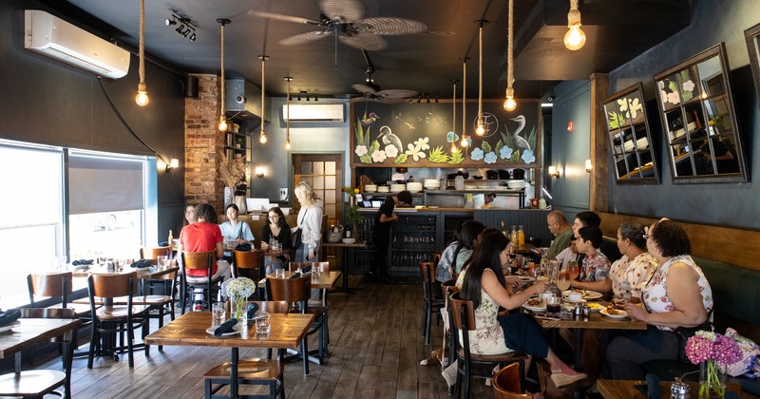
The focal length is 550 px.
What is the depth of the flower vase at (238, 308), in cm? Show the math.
Endpoints: (238, 296), (238, 323)
Real span ~ 17.7 cm
Apparent span = 323 - 296 = 27 px
Depth = focal length * real span / apparent span = 550 * 17.7 / 27 = 360.6 cm
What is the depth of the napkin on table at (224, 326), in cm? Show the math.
Endpoints: (214, 335), (238, 320)
Real span ~ 16.7 cm
Apparent span = sqrt((238 - 214)**2 + (335 - 320)**2) = 28 px
Depth = focal length * real span / apparent span = 550 * 16.7 / 28 = 328.0 cm
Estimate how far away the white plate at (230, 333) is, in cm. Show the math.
Endpoints: (205, 332), (240, 329)
Real span ~ 21.4 cm
Apparent span = sqrt((240 - 205)**2 + (332 - 329)**2) = 35 px
Depth = focal length * real span / apparent span = 550 * 21.4 / 35 = 336.3 cm
